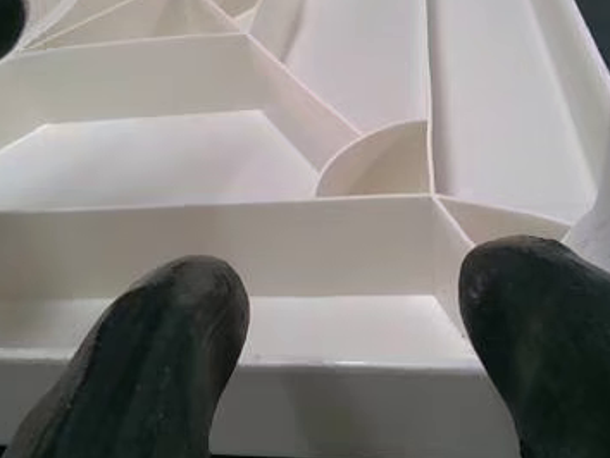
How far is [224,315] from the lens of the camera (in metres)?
0.089

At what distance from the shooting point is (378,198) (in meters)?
0.142

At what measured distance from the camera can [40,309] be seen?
0.168m

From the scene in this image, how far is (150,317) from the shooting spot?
0.075 metres

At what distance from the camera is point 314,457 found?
0.141 metres

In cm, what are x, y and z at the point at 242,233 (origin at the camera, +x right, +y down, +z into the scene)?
(-1.4, 0.1, 15.0)

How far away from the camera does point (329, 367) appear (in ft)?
0.404

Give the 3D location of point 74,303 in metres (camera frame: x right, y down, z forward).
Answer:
(-0.055, 0.018, 0.167)

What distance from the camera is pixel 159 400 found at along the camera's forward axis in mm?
65

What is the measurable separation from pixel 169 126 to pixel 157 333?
0.623 feet

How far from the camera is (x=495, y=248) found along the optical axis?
0.095 m

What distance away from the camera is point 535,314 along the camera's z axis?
3.14 inches

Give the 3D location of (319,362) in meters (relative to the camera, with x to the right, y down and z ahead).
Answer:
(0.002, 0.023, 0.124)

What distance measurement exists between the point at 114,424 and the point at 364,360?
0.221 feet

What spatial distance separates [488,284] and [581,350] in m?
0.022
